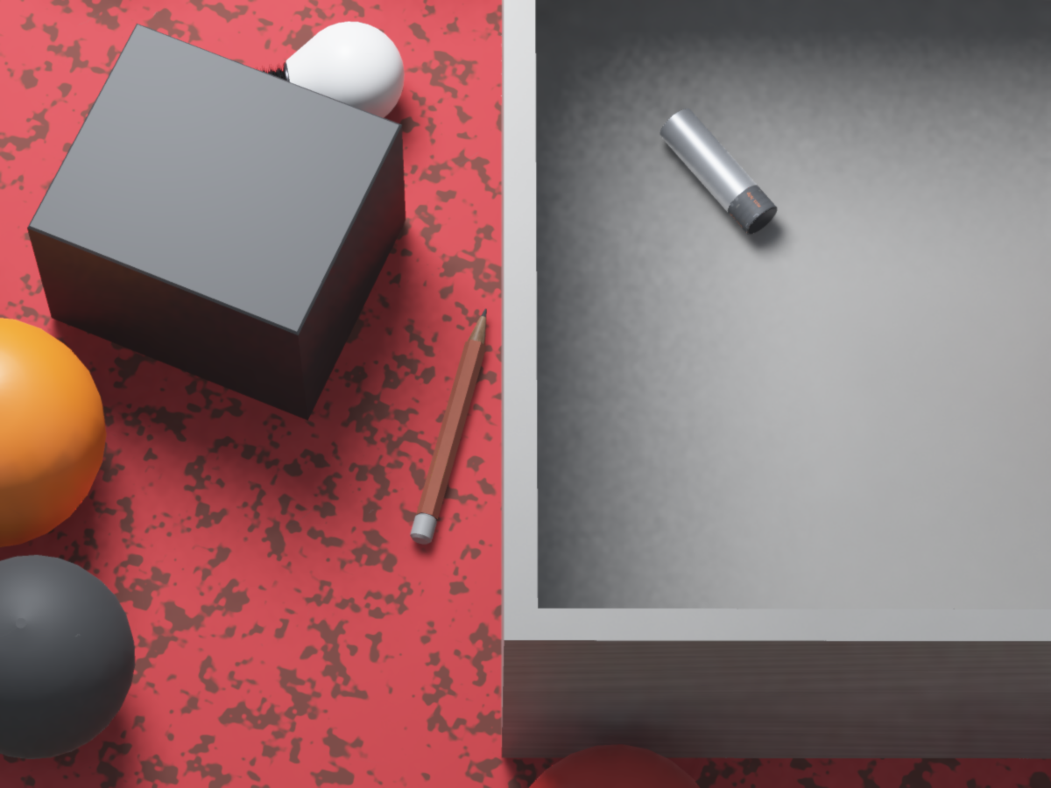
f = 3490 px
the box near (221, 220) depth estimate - 1164 mm.
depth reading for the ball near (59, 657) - 1115 mm.
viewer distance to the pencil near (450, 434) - 1207 mm.
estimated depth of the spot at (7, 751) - 1133 mm.
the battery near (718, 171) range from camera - 1238 mm.
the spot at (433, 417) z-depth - 1217 mm.
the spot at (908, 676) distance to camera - 1091 mm.
